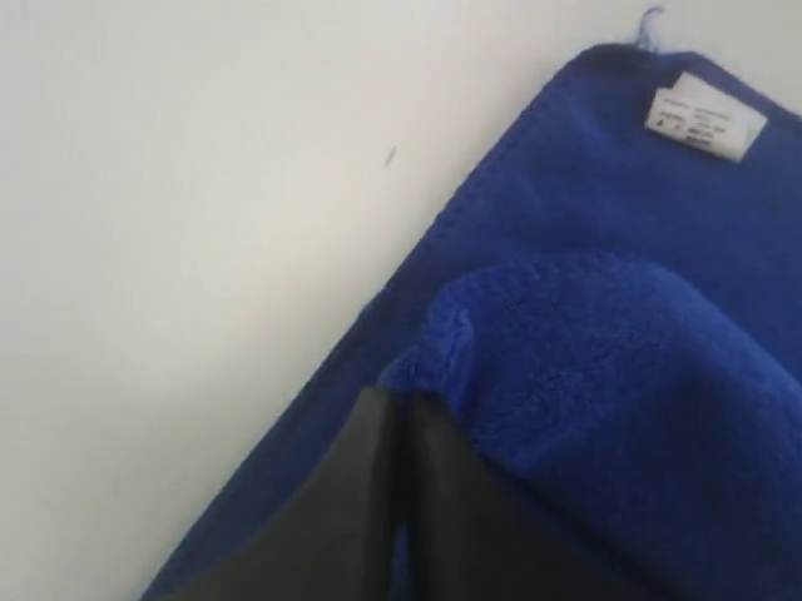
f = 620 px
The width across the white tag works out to 0.019 metres.
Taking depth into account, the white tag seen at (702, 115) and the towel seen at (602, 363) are 0.082 metres apart.
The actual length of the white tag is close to 0.030 metres.
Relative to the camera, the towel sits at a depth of 0.159 metres.
